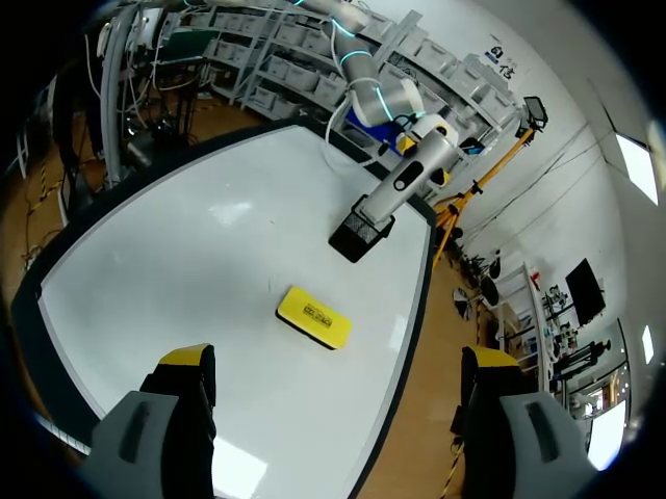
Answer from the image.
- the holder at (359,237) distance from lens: 39.7 cm
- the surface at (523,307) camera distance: 255.3 cm
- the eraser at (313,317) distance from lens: 30.5 cm
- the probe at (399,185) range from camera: 31.0 cm
